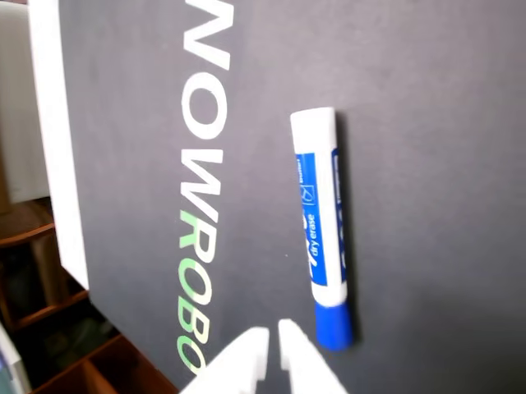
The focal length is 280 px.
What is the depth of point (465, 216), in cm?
11.0
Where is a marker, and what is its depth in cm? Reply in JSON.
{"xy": [313, 125], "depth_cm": 12.0}
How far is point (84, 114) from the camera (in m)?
0.269
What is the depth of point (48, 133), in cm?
33.1
